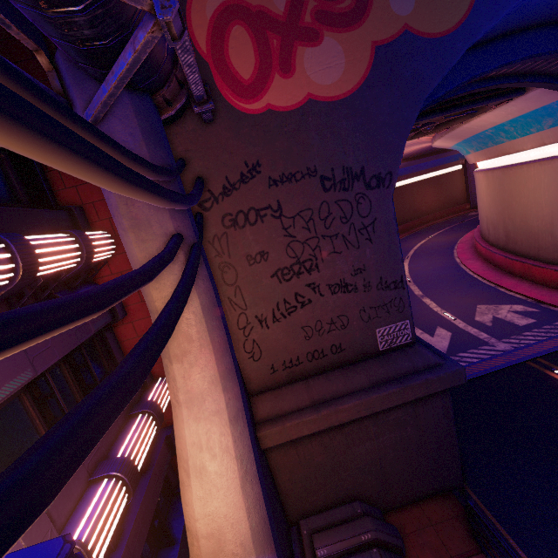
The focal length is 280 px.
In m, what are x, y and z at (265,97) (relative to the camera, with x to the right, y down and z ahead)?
(-0.28, -3.74, 5.74)

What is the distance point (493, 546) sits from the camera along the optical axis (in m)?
6.54

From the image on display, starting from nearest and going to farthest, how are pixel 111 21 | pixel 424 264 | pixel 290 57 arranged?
pixel 111 21
pixel 290 57
pixel 424 264

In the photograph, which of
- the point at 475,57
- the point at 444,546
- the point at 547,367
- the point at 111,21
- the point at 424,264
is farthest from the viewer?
the point at 424,264

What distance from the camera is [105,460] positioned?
5680mm

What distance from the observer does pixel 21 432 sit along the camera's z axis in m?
5.05

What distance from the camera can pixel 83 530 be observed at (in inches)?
175

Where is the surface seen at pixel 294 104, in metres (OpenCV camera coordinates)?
(0.32, -3.65, 5.83)

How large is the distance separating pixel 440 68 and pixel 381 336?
20.3 ft

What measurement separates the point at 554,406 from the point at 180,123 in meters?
14.4

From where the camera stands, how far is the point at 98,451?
5789 mm

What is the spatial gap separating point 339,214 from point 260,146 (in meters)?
2.27

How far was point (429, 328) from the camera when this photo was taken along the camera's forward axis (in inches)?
658

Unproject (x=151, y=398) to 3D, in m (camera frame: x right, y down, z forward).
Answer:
(-3.57, 3.32, 7.79)

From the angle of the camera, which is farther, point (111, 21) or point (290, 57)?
point (290, 57)

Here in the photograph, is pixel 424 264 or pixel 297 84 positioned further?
pixel 424 264

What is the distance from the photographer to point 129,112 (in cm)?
405

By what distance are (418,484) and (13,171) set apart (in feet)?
42.5

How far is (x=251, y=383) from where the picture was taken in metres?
6.98

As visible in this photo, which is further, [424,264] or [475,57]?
[424,264]

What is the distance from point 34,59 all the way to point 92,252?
4.99 metres

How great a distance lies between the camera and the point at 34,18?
2.71m

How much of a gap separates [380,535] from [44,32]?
33.5ft
